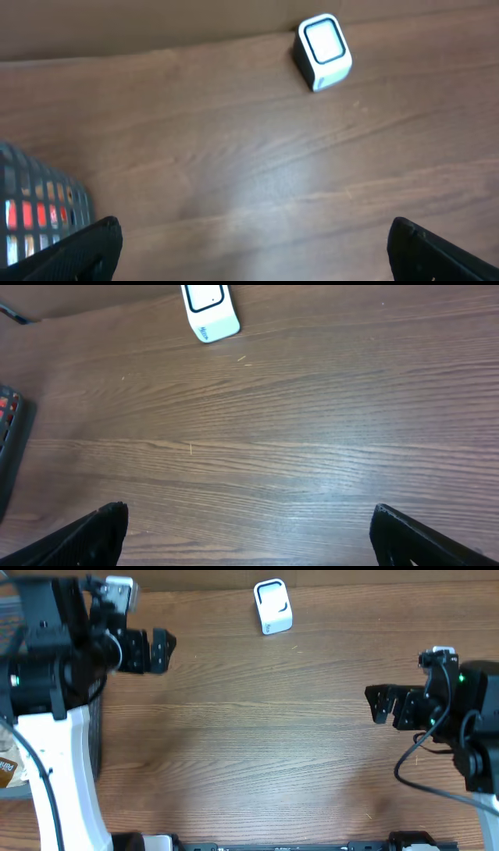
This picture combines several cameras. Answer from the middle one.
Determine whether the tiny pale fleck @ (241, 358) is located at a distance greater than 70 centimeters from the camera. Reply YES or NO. NO
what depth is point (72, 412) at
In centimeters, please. 59.5 centimeters
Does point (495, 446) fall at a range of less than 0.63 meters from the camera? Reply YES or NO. YES
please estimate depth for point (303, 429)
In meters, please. 0.405 meters
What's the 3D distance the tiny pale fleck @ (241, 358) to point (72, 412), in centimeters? 42.8 centimeters
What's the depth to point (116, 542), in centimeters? 8.9 centimeters
